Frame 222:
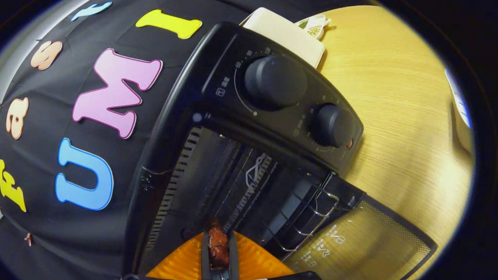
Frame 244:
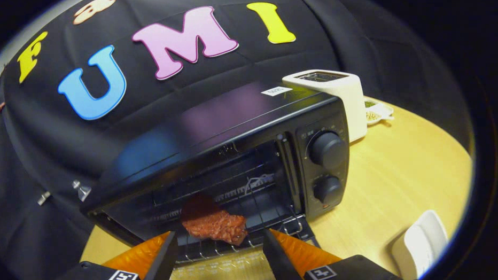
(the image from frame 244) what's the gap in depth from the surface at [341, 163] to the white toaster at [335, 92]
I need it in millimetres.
109 millimeters
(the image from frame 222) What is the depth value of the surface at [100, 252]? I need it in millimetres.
425 millimeters
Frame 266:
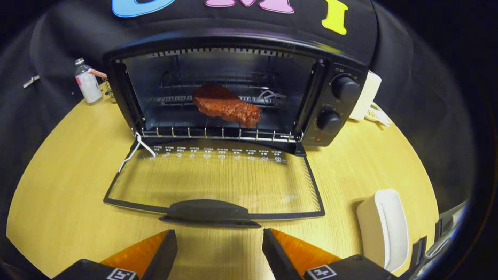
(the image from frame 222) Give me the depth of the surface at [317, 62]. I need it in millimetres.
272 millimeters
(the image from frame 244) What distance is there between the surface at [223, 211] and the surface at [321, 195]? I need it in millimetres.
110 millimeters
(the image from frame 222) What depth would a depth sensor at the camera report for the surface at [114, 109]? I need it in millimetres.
508 millimeters
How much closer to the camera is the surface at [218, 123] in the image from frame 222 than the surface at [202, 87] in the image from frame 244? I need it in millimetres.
543 millimeters
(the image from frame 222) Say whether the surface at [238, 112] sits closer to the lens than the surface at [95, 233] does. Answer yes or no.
yes
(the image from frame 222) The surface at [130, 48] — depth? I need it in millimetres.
492 millimeters
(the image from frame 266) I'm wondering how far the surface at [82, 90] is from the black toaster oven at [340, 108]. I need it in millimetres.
609 millimeters
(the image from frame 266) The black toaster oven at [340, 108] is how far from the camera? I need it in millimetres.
211 millimeters
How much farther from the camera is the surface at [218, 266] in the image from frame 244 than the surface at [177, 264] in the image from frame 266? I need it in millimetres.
53 millimeters
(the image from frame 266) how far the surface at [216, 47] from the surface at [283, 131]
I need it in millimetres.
159 millimeters
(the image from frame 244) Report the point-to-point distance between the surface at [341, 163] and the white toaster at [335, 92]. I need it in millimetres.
174 millimeters
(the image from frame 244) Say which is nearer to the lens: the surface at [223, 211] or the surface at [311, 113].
the surface at [311, 113]
